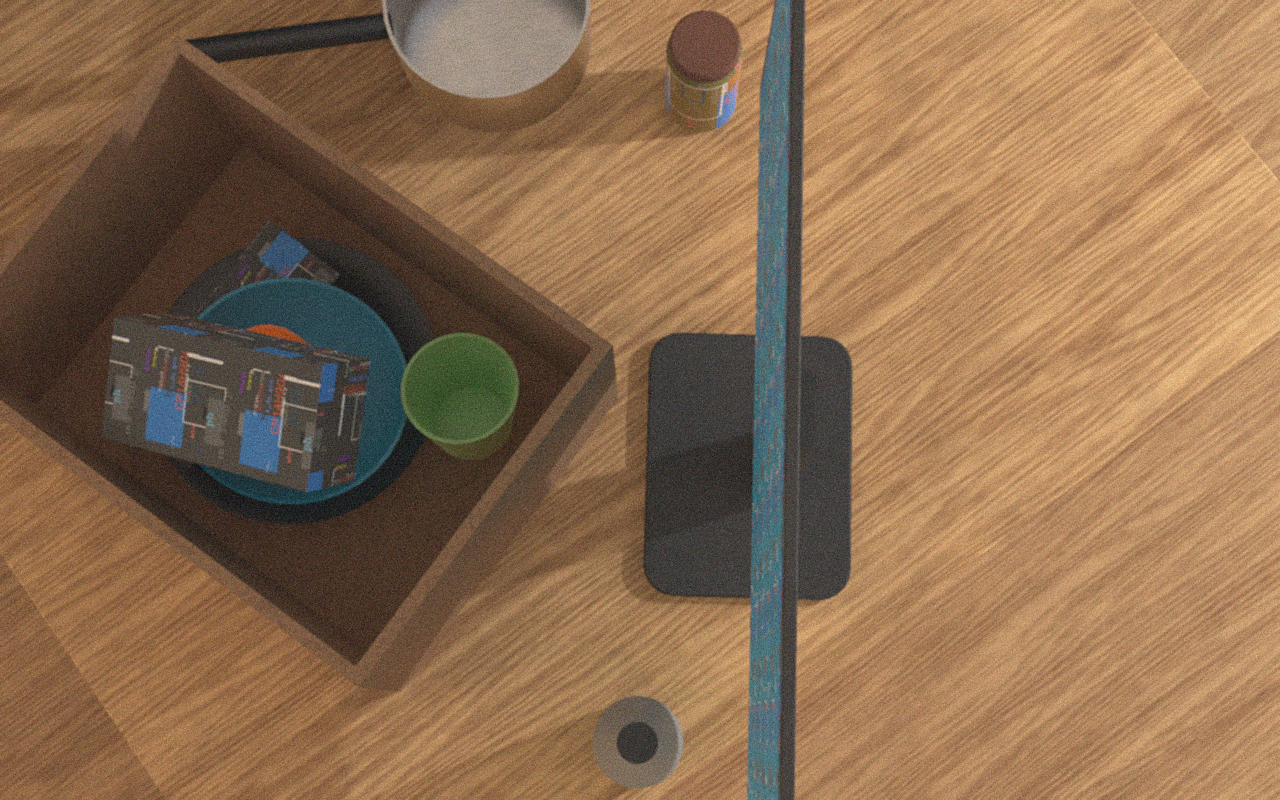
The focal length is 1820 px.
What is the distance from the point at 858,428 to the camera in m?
1.516

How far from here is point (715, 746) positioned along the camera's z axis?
1472 millimetres

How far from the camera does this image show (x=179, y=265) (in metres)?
1.541

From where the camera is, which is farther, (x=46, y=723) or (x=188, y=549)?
(x=46, y=723)

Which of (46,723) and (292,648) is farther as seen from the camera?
(46,723)

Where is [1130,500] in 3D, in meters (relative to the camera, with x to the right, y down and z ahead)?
(0.591, 0.121, 2.189)

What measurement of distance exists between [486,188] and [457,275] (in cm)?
15.6

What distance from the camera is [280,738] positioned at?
58.07 inches

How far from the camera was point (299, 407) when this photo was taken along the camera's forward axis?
4.104 feet

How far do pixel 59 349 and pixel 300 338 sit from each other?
0.244 metres

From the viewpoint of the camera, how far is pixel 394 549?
1498 millimetres

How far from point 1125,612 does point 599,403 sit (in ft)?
3.224

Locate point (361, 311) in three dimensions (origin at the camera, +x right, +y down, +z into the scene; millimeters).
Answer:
(-219, -70, 1430)

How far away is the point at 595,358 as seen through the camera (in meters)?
1.303

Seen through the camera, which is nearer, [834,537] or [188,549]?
[188,549]

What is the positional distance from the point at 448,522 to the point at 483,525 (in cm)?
20.4

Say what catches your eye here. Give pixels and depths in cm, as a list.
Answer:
- bottle (637, 742): 131.0 cm
- cup (462, 394): 147.5 cm

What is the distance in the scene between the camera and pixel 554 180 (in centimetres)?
155.5
